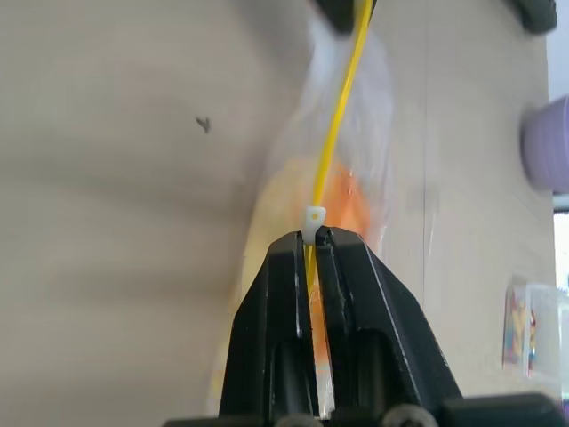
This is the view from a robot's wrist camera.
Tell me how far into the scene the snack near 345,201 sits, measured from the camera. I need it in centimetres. Roughly 21.3 centimetres.
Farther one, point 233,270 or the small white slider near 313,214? Point 233,270.
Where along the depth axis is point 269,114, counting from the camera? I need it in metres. Roughly 0.200 metres.
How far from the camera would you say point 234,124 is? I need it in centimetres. Roughly 18.6 centimetres.
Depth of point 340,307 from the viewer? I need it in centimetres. Roughly 6.8 centimetres.
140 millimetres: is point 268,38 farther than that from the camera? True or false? True.
